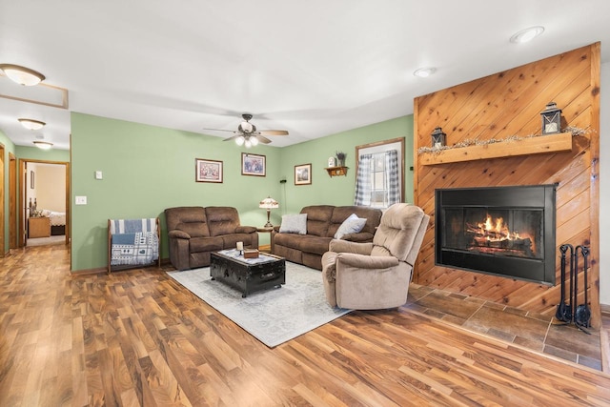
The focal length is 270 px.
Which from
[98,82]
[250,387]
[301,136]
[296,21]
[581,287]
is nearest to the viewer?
[250,387]

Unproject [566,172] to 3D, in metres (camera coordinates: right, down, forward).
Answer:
(2.49, -0.29, 2.60)

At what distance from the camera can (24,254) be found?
5582mm

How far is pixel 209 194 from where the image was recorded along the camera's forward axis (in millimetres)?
5641

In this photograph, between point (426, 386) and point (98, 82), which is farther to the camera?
point (98, 82)

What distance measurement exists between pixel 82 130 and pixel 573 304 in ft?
21.4

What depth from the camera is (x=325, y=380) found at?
173 centimetres

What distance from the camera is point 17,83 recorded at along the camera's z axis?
308cm

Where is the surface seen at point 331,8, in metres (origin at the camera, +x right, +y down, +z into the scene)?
(0.19, -1.41, 1.97)

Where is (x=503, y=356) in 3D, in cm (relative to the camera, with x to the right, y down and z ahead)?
(146, 112, 200)

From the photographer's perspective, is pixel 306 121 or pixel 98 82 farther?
pixel 306 121

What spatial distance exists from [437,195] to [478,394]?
2.33 m

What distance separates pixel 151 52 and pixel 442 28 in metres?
2.57

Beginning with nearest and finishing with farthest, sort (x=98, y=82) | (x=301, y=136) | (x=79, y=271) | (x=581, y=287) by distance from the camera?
(x=581, y=287), (x=98, y=82), (x=79, y=271), (x=301, y=136)

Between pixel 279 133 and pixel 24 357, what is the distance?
11.9ft

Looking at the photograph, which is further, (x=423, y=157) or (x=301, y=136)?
(x=301, y=136)

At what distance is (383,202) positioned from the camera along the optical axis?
187 inches

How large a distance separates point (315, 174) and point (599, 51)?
14.2 ft

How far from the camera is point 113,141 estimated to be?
4.52 m

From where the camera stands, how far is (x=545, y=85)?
271 cm

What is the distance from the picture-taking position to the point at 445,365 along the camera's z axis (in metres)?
1.89

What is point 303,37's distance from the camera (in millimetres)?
2334

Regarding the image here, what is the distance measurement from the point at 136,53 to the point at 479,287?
4.34 m
